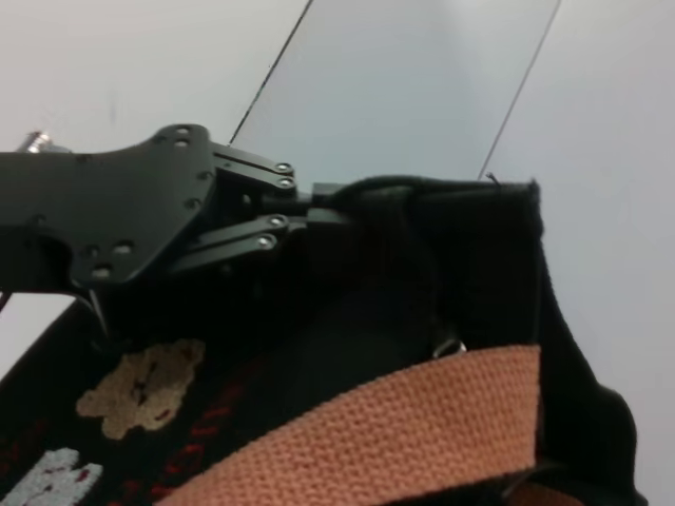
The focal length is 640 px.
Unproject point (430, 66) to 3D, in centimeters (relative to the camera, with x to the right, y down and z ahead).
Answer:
(10.1, -22.1, 75.4)

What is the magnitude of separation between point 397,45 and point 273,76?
19.0 cm

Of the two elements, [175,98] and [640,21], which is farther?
[175,98]

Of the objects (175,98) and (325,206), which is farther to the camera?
(175,98)

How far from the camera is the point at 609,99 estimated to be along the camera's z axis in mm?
621

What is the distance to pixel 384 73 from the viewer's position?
0.79 m

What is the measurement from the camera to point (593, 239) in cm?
56.4

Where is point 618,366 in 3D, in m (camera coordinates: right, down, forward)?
(0.216, 0.088, 0.507)

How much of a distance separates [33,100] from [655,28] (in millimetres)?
673

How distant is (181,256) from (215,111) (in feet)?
2.51

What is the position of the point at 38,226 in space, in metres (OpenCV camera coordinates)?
(-0.077, -0.007, 0.161)

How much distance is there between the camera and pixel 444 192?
15.9 cm

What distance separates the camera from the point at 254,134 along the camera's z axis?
0.86 m

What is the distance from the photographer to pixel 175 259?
6.27 inches

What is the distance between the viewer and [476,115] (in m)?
0.69

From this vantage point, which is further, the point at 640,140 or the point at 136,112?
the point at 136,112

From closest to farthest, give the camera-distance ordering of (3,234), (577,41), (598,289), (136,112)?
(3,234) → (598,289) → (577,41) → (136,112)

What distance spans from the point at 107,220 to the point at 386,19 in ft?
2.42

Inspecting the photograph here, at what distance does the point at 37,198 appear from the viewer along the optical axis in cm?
16.8

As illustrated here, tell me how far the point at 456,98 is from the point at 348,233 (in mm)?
586

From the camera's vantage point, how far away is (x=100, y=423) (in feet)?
0.57

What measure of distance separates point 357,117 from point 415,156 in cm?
11.2

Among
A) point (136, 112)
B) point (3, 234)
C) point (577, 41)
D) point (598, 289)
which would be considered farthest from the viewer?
point (136, 112)
